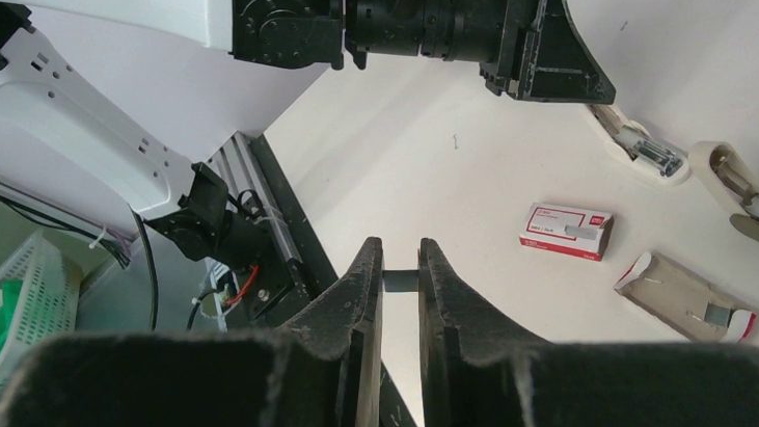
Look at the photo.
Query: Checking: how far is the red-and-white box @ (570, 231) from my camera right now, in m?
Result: About 0.356 m.
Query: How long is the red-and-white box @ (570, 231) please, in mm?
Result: Estimated 67 mm.
